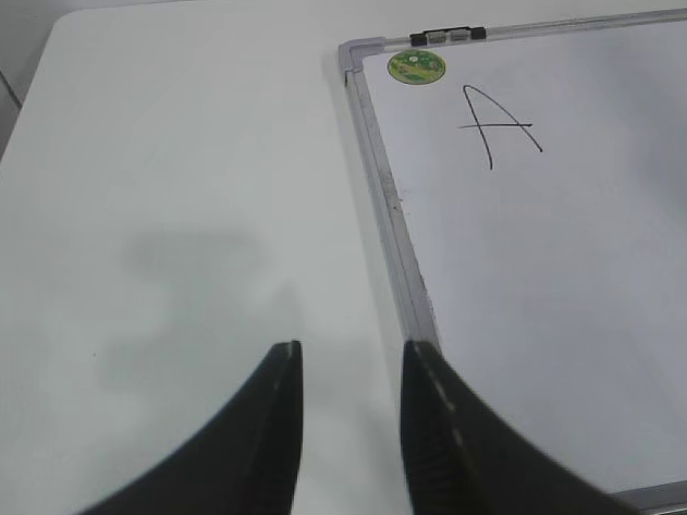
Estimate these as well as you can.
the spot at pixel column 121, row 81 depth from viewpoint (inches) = 22.5
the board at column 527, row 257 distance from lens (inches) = 16.1
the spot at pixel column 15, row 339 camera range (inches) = 15.3
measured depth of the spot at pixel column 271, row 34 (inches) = 24.5
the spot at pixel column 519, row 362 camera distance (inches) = 14.2
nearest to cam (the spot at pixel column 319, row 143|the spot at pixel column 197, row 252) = spot at pixel column 197, row 252
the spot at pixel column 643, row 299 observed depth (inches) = 15.2
